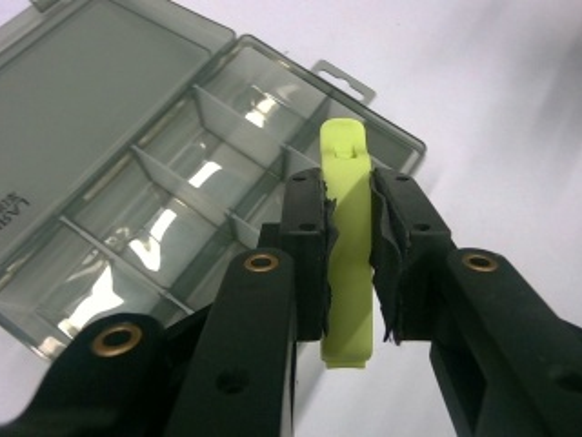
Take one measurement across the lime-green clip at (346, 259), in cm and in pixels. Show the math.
Physical size ≈ 6.4 cm
Endpoints: (345, 119), (347, 366)
Size in pixels = √((347 - 345)² + (366 - 119)²) = 247 px
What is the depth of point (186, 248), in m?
0.23
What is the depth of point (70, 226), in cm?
19.2
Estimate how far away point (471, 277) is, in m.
0.07
